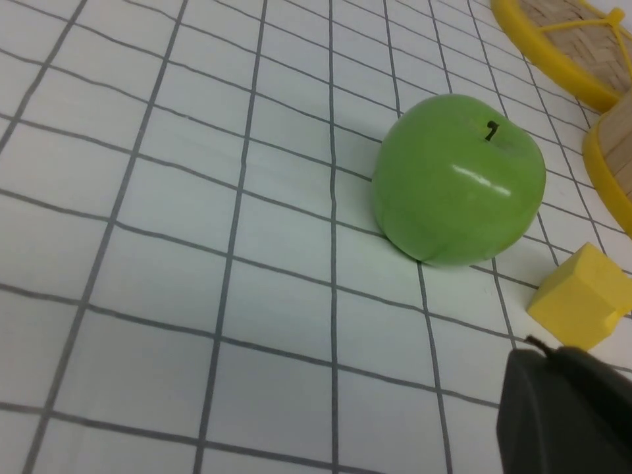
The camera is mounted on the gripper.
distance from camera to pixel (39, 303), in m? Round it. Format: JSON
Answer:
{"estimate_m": 0.20}
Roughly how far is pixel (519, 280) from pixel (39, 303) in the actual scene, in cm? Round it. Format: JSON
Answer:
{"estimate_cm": 24}
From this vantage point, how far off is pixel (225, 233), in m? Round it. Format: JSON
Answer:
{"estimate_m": 0.25}
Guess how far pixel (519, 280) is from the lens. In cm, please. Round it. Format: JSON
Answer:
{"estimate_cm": 32}
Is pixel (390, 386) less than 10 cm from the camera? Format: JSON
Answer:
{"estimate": false}
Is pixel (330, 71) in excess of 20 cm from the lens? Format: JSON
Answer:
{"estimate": true}
